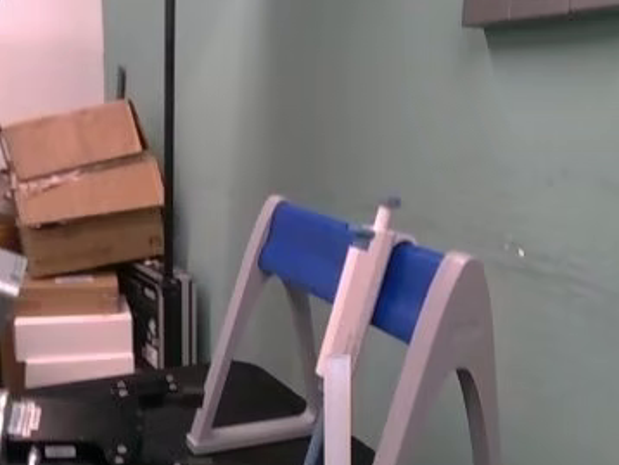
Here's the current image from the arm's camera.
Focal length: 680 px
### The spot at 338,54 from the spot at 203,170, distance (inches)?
~26.2 inches

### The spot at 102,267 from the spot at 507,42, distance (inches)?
~55.3 inches

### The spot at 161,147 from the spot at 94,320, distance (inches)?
~23.0 inches

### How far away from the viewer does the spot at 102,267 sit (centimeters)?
~196.2 centimeters

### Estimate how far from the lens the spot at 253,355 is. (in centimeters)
~162.9 centimeters

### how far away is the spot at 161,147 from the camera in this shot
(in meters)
~2.081 meters

